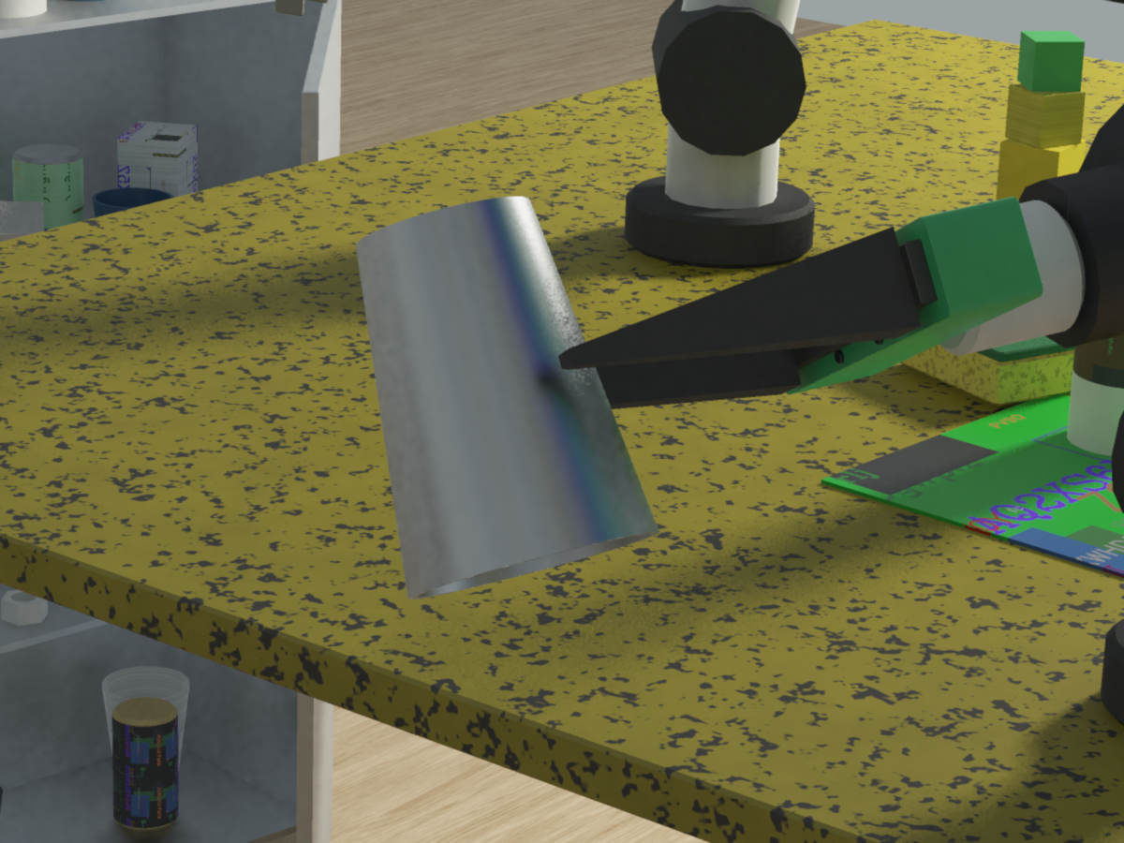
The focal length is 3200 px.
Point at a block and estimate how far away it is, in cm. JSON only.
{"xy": [1050, 61], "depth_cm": 217.8}
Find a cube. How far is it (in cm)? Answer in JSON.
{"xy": [1044, 117], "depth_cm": 217.8}
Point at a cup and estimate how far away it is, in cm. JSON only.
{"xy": [489, 403], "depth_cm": 99.2}
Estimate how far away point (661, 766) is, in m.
1.381
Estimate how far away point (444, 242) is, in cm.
100.3
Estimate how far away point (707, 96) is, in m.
2.098
